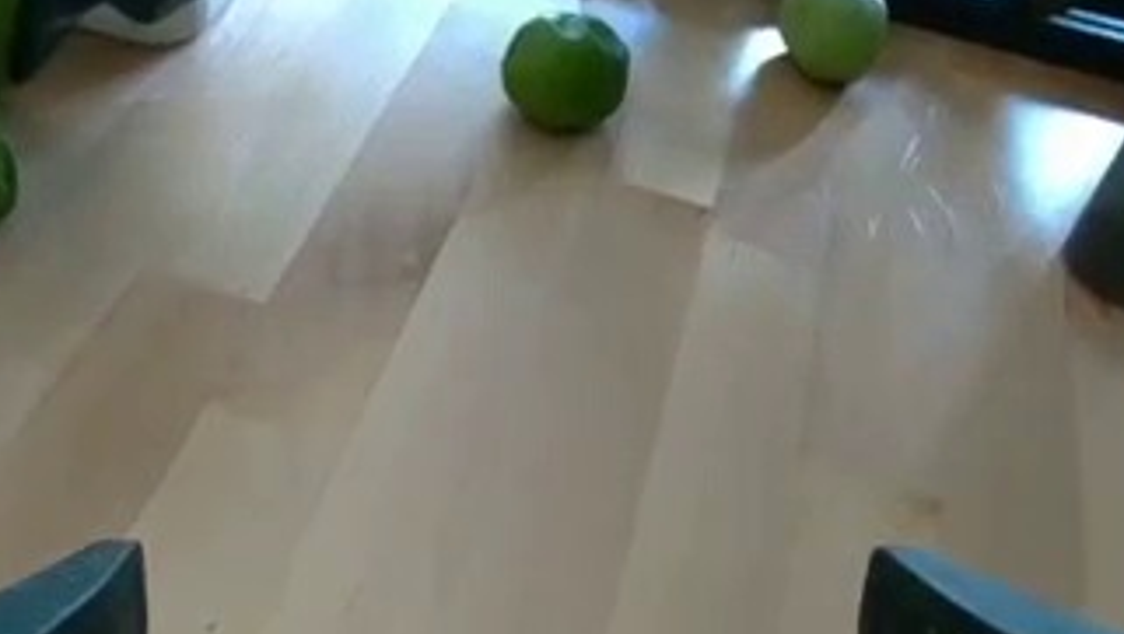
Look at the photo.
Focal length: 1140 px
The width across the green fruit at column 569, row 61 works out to 5.1 cm.
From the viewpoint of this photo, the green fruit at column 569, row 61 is 45.7 cm away.
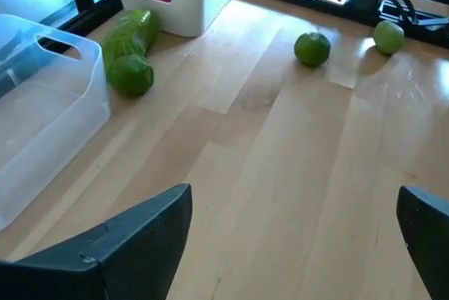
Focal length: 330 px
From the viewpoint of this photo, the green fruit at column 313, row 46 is 45.6 cm away.
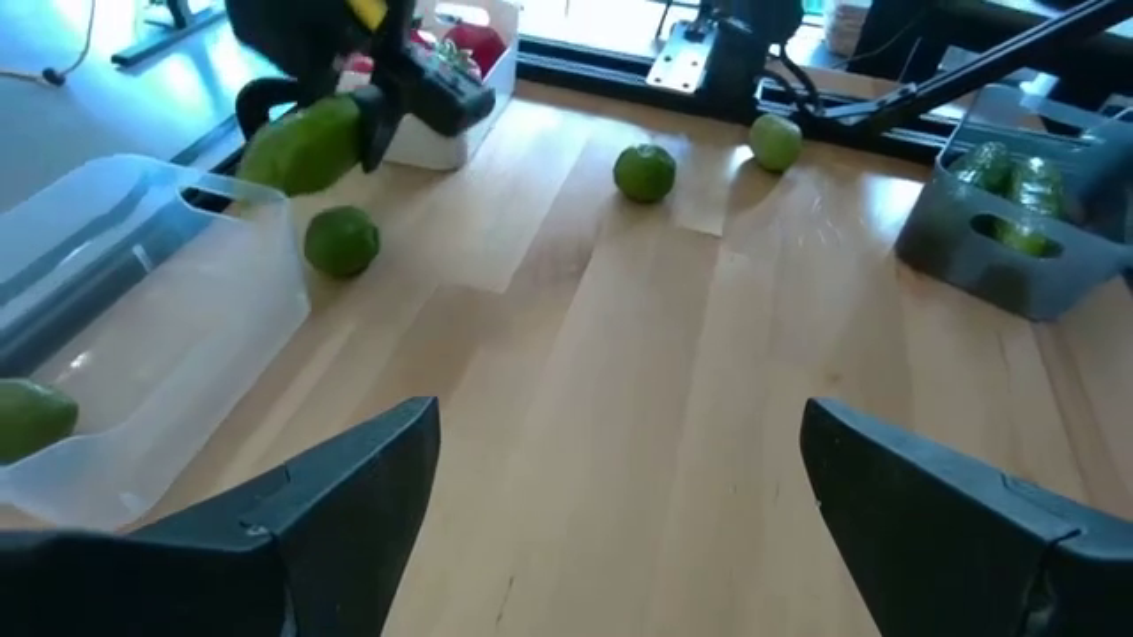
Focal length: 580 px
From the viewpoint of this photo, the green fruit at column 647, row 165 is 47.1 cm away.
